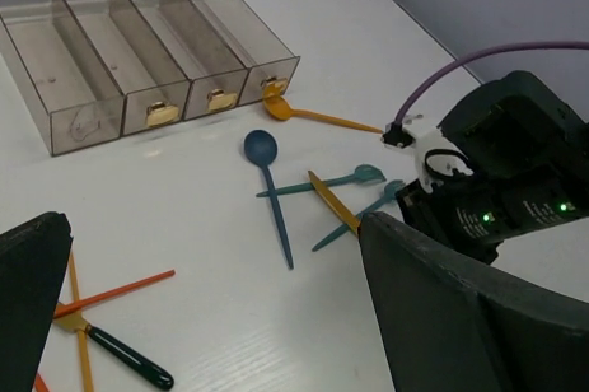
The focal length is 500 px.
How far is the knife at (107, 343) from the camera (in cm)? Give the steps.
Real size: about 10.7 cm
Edges: (63, 316), (173, 383)
Apparent size = sqrt((173 - 63)^2 + (383 - 316)^2) = 129 px
Distance from the camera = focal length * real size / apparent size = 500 * 10.7 / 129 = 41.5 cm
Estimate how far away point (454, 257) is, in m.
0.102
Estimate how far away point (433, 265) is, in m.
0.099
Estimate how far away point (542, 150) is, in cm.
35.2
